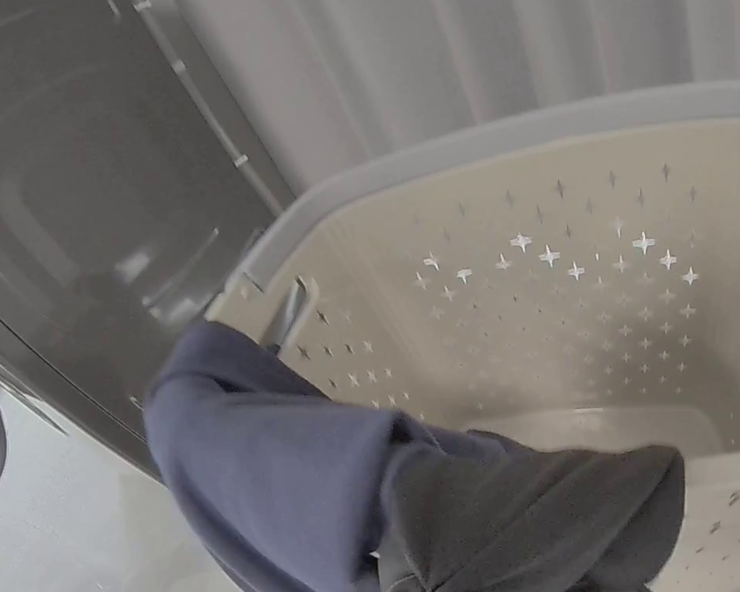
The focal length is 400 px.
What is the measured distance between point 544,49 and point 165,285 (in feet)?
1.740

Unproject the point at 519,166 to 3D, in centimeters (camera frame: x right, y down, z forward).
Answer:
(10.7, -9.9, 28.5)

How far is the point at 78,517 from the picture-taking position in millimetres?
803

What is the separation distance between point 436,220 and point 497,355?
6.78 inches

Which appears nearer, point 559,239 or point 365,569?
point 365,569

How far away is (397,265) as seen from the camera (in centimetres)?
37.2

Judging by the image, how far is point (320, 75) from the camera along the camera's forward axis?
0.657 metres

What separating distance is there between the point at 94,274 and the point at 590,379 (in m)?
0.553

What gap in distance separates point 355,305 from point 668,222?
0.889 ft

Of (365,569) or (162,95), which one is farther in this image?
(162,95)

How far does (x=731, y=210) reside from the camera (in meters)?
0.231

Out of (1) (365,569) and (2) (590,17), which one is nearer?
(1) (365,569)

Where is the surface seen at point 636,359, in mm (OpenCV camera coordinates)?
(278, 58, 364)

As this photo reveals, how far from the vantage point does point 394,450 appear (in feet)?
0.429

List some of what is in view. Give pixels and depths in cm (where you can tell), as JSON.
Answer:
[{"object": "navy garment", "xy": [274, 480], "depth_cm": 12.8}, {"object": "black garment", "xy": [544, 537]}]

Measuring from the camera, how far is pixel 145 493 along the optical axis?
0.739 metres

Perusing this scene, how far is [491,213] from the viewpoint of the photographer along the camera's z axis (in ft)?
1.038

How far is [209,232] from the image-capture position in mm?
519
